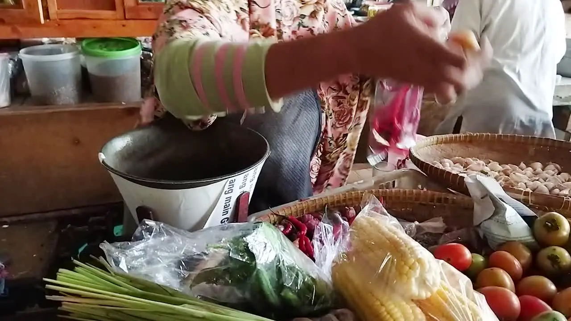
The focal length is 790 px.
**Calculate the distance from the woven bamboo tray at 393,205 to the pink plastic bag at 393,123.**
37.1 centimeters.

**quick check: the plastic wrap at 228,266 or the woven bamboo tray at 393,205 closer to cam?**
The plastic wrap.

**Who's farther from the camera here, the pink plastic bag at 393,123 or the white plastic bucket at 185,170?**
The pink plastic bag.

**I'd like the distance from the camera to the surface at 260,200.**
141.8 centimeters.

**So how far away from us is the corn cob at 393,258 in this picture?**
109.7 centimeters.

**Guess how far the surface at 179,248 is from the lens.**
114.5 centimeters.

